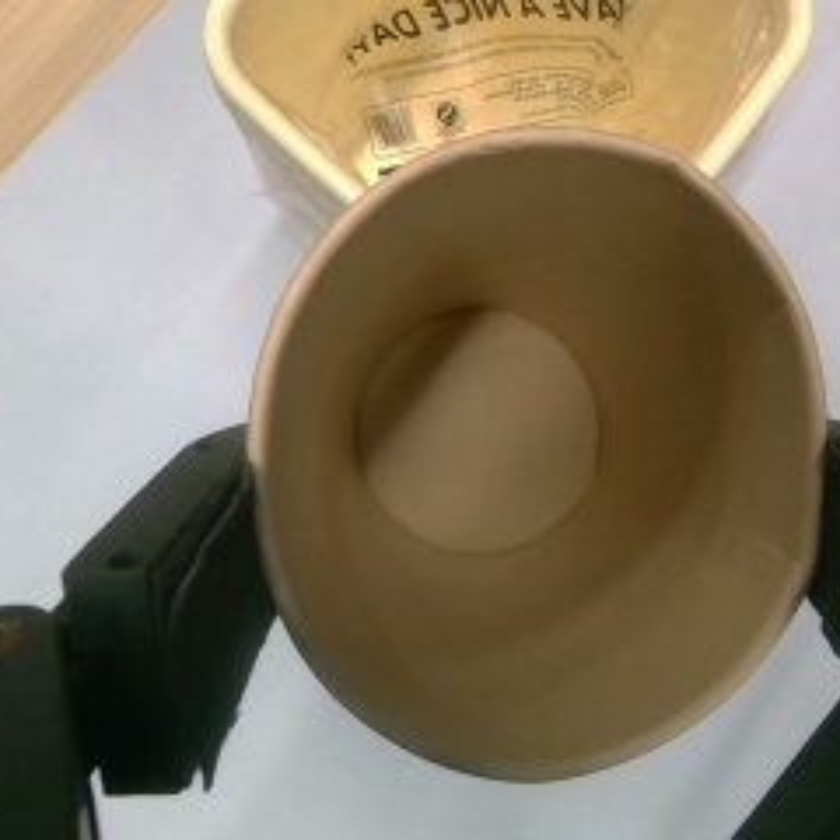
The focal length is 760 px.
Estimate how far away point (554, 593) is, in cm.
11.3
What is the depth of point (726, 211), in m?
0.077
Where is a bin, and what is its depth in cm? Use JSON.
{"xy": [512, 68], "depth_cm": 35.3}
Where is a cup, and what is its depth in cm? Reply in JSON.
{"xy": [537, 435], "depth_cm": 14.3}
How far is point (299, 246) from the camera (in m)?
0.376
